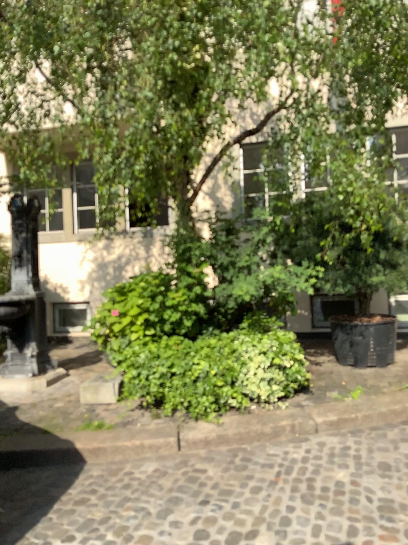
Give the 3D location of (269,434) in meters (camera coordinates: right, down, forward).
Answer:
(0.51, 1.28, 3.50)

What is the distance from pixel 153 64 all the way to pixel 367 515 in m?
3.07

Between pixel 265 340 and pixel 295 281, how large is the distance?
0.83 m

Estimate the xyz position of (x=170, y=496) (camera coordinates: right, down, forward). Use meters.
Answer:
(-0.21, 1.36, 2.69)

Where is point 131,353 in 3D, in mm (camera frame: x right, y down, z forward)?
(-647, 728, 3938)

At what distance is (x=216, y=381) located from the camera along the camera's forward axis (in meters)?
3.68

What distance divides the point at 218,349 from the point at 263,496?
1425 mm

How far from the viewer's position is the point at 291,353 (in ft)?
13.3

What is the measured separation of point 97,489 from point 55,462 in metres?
0.67

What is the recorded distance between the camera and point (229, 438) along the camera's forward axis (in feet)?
11.4

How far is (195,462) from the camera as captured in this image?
3109mm

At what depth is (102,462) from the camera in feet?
10.6

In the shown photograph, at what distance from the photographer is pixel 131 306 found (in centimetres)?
421

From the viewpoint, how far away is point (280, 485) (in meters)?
2.73

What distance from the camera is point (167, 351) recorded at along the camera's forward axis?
3.88 m

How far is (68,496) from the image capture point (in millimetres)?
2766
